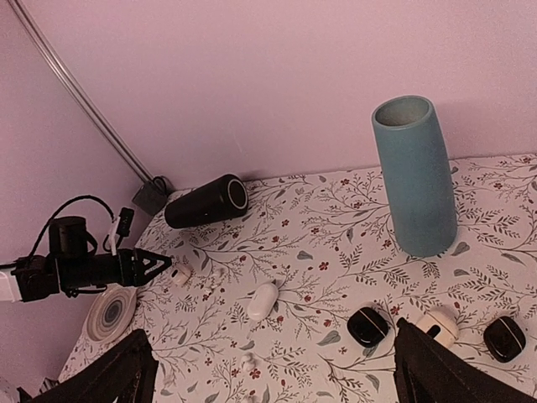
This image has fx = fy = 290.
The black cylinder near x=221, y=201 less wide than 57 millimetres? no
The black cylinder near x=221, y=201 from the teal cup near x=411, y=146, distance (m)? The black cylinder near x=221, y=201 and the teal cup near x=411, y=146 sit about 0.413 metres from each other.
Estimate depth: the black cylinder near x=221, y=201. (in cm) In camera coordinates, the black cylinder near x=221, y=201 has a depth of 59.0 centimetres.
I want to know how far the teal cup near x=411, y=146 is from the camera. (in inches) The distance between the lens and the teal cup near x=411, y=146 is 10.3 inches.
